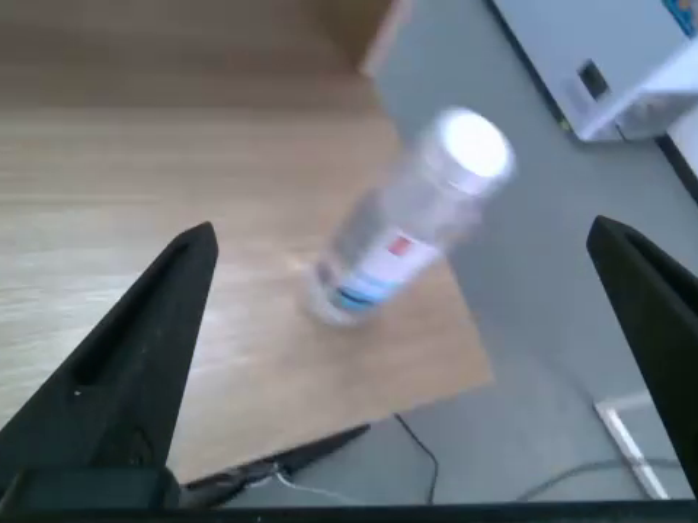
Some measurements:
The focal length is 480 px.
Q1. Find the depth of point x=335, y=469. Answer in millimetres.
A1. 1052 millimetres

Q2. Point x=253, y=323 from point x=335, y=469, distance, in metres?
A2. 0.831 metres

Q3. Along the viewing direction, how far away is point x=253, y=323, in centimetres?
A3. 33.7 centimetres

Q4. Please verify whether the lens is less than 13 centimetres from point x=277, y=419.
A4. no

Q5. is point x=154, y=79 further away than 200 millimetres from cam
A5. yes

